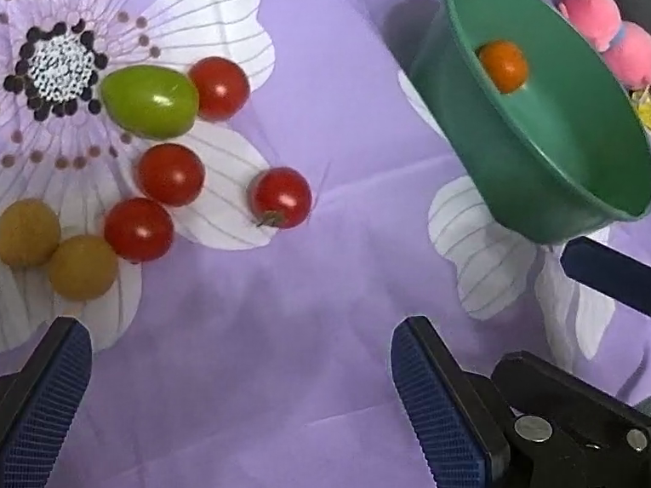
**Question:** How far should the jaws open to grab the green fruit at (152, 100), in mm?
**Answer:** 32

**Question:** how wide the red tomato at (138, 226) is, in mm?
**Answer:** 27

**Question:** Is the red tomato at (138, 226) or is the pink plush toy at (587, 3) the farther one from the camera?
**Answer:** pink plush toy

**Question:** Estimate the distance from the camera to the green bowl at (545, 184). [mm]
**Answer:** 243

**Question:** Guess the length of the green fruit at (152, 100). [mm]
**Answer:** 46

